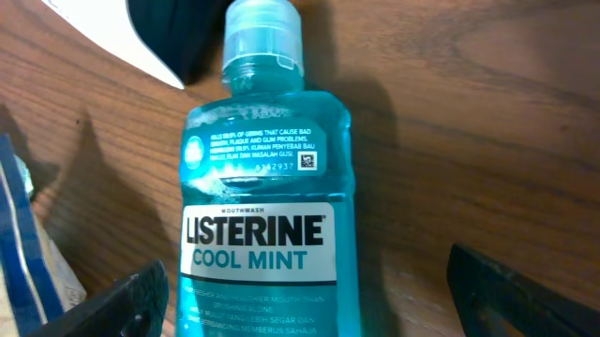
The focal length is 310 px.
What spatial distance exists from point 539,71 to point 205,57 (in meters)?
0.15

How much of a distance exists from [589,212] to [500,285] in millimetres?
57

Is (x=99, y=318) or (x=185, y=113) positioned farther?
(x=185, y=113)

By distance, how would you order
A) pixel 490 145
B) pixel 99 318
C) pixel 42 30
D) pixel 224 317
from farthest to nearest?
1. pixel 42 30
2. pixel 490 145
3. pixel 224 317
4. pixel 99 318

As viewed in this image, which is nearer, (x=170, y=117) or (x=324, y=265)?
(x=324, y=265)

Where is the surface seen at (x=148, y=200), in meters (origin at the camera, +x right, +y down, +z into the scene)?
(-0.078, 0.018, 0.158)

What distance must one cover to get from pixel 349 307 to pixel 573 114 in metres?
0.10

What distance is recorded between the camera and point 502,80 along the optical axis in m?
0.11

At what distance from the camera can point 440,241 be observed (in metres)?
0.11

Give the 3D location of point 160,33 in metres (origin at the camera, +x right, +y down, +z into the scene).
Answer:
(-0.056, -0.055, 0.123)

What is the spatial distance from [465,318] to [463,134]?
0.212 ft

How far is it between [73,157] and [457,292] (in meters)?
0.21

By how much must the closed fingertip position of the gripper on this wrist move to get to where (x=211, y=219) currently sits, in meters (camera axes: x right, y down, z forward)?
(-0.027, -0.018, 0.001)

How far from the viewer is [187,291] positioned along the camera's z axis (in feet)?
0.32

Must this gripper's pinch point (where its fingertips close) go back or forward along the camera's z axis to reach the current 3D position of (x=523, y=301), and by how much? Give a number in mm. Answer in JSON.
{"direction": "back", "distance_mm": 30}

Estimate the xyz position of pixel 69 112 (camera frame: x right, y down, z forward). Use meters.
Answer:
(-0.142, -0.034, 0.188)

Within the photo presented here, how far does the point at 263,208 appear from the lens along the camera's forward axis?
0.09m

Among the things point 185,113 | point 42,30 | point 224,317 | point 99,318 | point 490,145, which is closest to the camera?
point 99,318

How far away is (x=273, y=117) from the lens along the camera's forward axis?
0.313 feet

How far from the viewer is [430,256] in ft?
0.37

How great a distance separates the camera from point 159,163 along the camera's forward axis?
159mm

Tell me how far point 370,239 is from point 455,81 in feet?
0.23

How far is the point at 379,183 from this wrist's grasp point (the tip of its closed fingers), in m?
0.05

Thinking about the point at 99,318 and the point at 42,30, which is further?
the point at 42,30

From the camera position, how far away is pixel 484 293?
0.08 meters

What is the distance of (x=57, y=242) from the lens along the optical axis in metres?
0.17

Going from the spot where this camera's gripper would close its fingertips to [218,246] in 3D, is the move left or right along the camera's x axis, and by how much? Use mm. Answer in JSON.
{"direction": "left", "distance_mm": 24}
